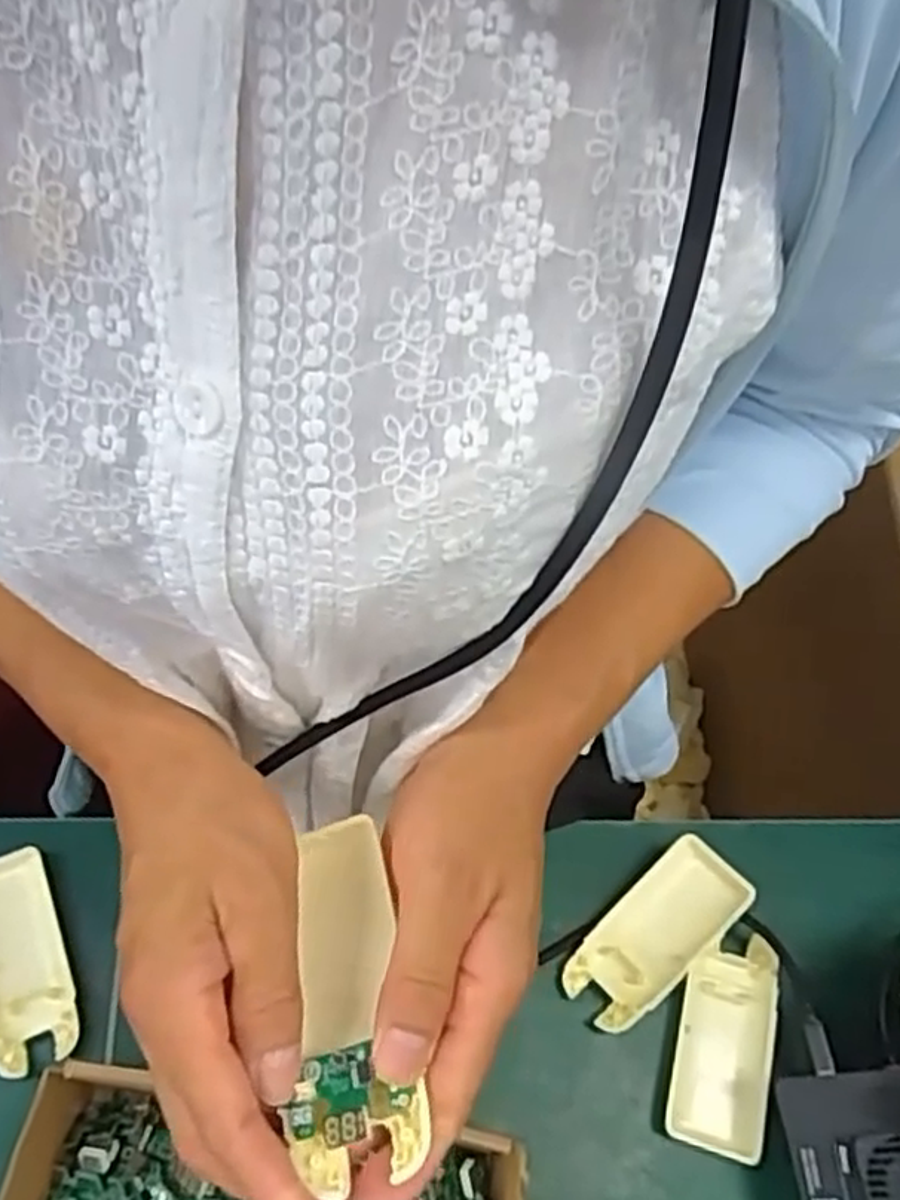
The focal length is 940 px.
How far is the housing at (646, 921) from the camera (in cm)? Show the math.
Edge pixels: (736, 871), (594, 1025)
Actual size ≈ 10.9 cm
Size in pixels = √((736 − 594)² + (1025 − 871)²) = 209 px
Depth = focal length × actual size / size in pixels = 940 × 10.9 / 209 = 49.0 cm
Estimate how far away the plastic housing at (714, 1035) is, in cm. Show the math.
Edge pixels: (751, 933), (725, 1158)
Actual size ≈ 11.5 cm
Size in pixels = √((751 − 725)² + (1158 − 933)²) = 226 px
Depth = focal length × actual size / size in pixels = 940 × 11.5 / 226 = 47.8 cm
